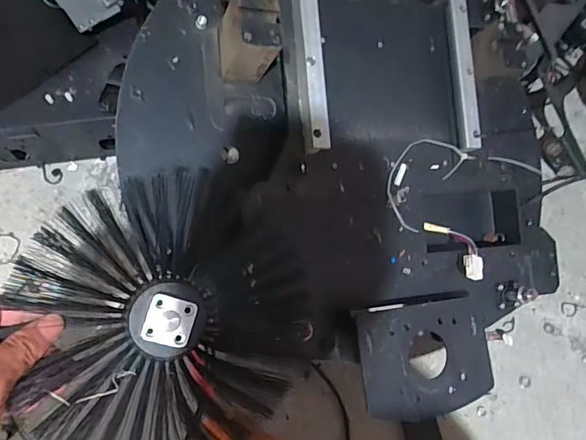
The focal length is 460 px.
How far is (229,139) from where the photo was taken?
1.659 feet

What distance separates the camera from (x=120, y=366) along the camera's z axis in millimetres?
345

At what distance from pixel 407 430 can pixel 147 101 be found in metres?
0.50

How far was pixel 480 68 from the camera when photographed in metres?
0.57

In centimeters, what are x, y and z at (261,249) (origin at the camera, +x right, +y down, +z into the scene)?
(-3.2, 3.0, 46.5)

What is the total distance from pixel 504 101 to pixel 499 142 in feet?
0.21

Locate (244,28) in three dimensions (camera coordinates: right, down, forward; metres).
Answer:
(-0.045, -0.177, 0.431)

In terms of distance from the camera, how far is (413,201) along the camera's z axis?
0.53 meters

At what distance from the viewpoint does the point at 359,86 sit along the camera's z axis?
519 mm

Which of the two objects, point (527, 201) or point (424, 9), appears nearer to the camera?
point (424, 9)

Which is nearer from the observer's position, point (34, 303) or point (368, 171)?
point (34, 303)

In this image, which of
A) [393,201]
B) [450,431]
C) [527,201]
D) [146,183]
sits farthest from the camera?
[527,201]

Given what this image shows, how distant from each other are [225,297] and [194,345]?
0.269 feet

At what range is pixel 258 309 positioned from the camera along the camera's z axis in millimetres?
455

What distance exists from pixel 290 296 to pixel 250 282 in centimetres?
4.4

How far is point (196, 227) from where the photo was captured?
0.49 m

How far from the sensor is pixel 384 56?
0.54 metres

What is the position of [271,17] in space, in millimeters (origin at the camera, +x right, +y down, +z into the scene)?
(-21, -197, 454)

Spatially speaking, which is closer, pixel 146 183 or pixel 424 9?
pixel 146 183

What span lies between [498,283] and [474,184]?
0.409ft

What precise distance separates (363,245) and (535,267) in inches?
9.56

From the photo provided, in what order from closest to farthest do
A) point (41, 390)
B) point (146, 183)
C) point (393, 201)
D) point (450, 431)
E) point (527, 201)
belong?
point (41, 390)
point (146, 183)
point (393, 201)
point (450, 431)
point (527, 201)

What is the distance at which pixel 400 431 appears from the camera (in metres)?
0.58
